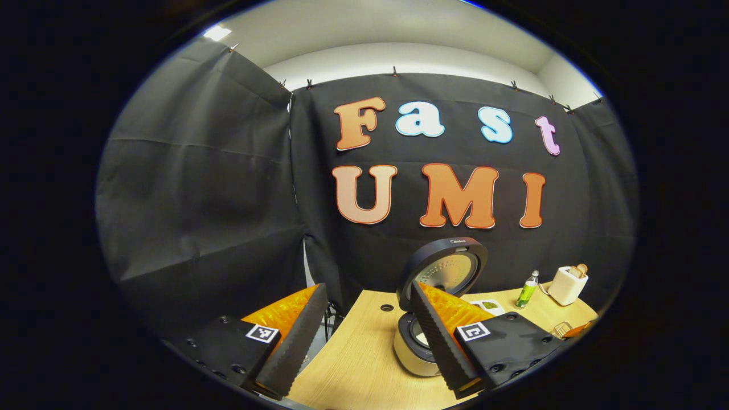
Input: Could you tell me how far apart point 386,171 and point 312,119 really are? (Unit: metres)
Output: 0.614
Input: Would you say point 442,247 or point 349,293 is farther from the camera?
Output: point 349,293
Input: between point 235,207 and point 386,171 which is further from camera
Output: point 386,171
